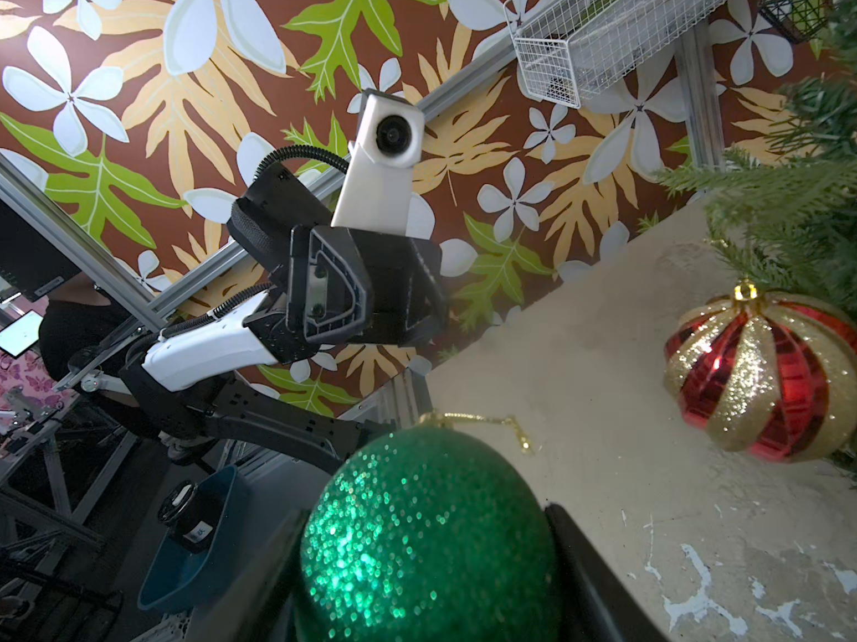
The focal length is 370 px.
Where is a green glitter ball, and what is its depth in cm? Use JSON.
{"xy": [429, 555], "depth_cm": 6.5}
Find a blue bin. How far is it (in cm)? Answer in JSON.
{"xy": [178, 567], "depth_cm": 74.3}
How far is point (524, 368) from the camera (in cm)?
66.1
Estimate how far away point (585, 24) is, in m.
0.576
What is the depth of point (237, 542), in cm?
71.2
